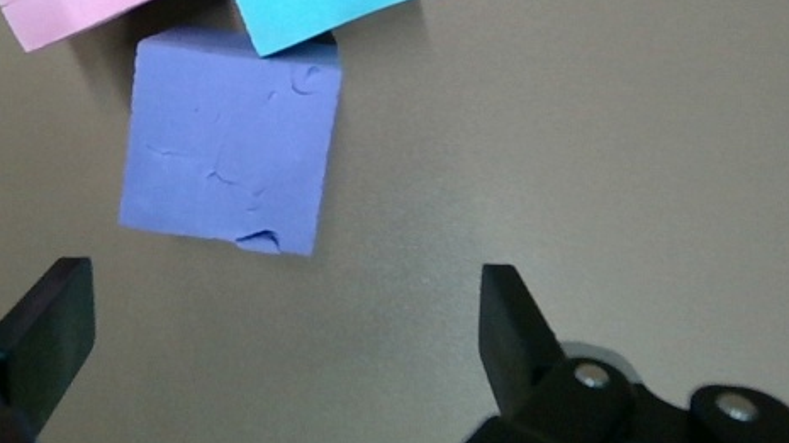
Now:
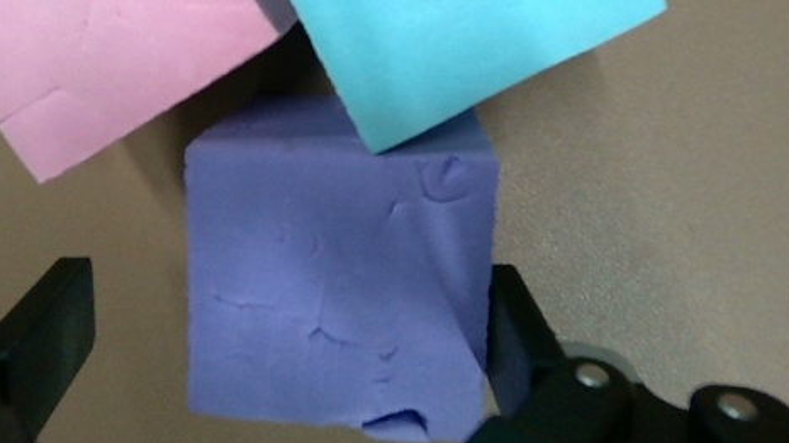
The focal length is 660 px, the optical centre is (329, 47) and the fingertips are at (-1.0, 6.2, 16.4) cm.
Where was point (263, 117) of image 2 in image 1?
[191, 35]
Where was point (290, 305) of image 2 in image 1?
[197, 154]
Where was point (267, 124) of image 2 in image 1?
[193, 38]
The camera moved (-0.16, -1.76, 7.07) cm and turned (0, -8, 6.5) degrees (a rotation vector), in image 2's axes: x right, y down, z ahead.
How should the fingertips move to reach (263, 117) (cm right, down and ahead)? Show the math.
In image 1: (191, 35)
Lens distortion: small
With the camera's turn undone = (191, 35) rotated by (0, 8, -6.5) degrees = (284, 45)
Shift in y = 45 - 117 = -72 px
Pixels from centre = 45 - 47 = -2 px
Depth = (focal length · move down - pixels from centre · move ahead) / shift = (660 · (-1.76) - (-2) · 7.07) / (-72) = (-1161.6 - (-14.14)) / (-72) = -1147.46 / (-72) = 15.9 cm
Right of the camera = (x - centre x) · depth / focal length = (263 - 329) · 15.9 / 660 = -1.6 cm
Down from the camera = (y - centre y) · depth / focal length = (117 - 47) · 15.9 / 660 = 1.7 cm
Offset = (right, down, depth) - fingertips = (-1.6, 1.7, 15.9) - (-1.0, 6.2, 16.4) = (-0.6, -4.5, -0.5) cm
Would the fingertips close on that exact spot? no
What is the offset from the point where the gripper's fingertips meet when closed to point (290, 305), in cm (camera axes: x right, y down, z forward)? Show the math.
In image 1: (197, 154)
Lens distortion: small
With the camera's turn undone = (197, 154) rotated by (0, 8, -6.5) degrees = (303, 161)
Shift in y = 161 - 305 = -144 px
Pixels from centre = 161 - 47 = 114 px
Depth = (focal length · move down - pixels from centre · move ahead) / shift = (660 · (-1.76) - 114 · 7.07) / (-144) = (-1161.6 - 805.98) / (-144) = -1967.58 / (-144) = 13.7 cm
Right of the camera = (x - centre x) · depth / focal length = (290 - 329) · 13.7 / 660 = -0.8 cm
Down from the camera = (y - centre y) · depth / focal length = (305 - 47) · 13.7 / 660 = 5.4 cm
Offset = (right, down, depth) - fingertips = (-0.8, 5.4, 13.7) - (-1.0, 6.2, 16.4) = (0.2, -0.8, -2.7) cm
Would the fingertips close on that exact spot? maybe
